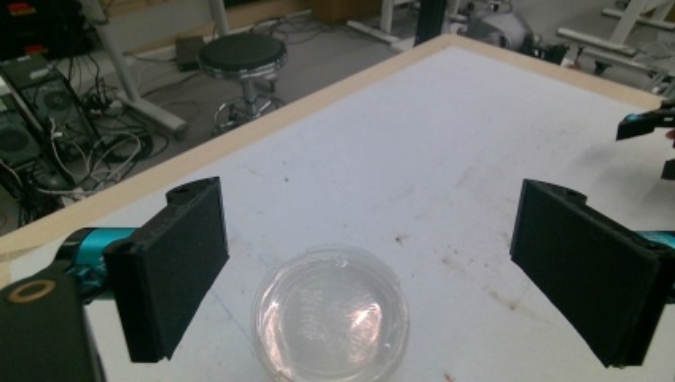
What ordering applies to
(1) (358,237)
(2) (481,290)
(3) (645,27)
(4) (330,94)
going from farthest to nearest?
(3) (645,27) > (4) (330,94) > (1) (358,237) > (2) (481,290)

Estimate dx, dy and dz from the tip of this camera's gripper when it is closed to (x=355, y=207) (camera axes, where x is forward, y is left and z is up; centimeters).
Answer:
(27.7, -1.1, -1.1)

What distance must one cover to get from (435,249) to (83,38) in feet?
8.40

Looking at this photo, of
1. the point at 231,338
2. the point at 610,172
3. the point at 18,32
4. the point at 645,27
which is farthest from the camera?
the point at 645,27

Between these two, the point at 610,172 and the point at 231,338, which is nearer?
the point at 231,338

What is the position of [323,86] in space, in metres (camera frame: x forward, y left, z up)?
(1.829, 0.073, 0.552)

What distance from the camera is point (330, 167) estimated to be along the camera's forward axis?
1.444ft

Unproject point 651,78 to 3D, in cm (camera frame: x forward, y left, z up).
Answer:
(185.7, -170.0, 60.7)

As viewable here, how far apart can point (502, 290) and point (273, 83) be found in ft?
5.57

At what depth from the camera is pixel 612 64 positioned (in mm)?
1963

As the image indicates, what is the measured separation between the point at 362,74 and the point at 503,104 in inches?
10.40

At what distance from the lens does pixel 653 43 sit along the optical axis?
2.19 metres

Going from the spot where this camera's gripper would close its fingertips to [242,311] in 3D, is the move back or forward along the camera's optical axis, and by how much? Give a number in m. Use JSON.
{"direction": "forward", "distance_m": 0.188}

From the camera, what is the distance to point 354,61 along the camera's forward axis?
2066 mm

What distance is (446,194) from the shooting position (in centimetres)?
40.6

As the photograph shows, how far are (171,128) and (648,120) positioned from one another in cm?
154.0

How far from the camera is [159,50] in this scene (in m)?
2.19

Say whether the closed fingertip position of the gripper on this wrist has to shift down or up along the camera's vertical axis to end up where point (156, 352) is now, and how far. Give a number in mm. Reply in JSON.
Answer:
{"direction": "down", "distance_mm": 25}

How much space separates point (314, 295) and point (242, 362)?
7.9cm

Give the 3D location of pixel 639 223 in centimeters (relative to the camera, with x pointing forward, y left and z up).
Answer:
(37.7, -33.2, -3.6)

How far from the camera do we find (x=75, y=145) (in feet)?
4.48

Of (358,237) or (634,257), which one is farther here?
(358,237)

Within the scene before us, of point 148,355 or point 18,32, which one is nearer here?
point 148,355

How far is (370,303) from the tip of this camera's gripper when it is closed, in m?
0.22

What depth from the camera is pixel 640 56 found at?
2045mm

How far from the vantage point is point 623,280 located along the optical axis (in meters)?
0.07

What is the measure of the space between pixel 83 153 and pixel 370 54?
62.76 inches
